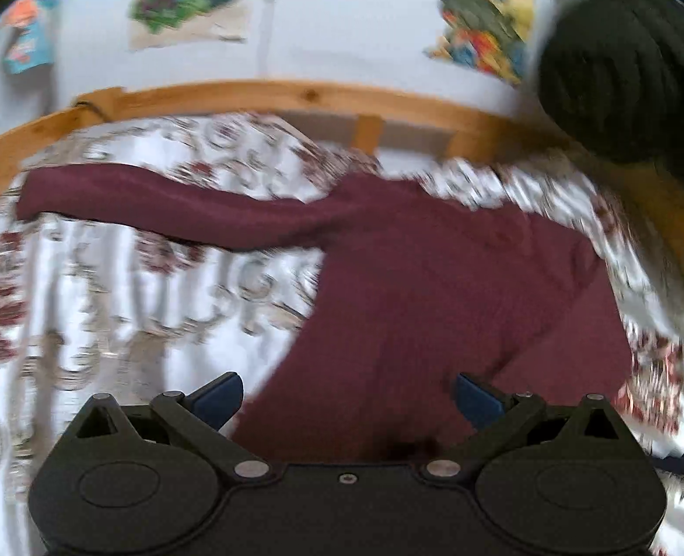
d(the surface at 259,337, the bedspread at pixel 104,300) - 5.9 inches
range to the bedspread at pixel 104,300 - 9.2 inches
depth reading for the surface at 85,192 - 10.6 inches
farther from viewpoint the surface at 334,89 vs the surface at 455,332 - the surface at 334,89
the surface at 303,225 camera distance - 15.2 inches
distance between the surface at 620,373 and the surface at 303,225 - 16.4 inches
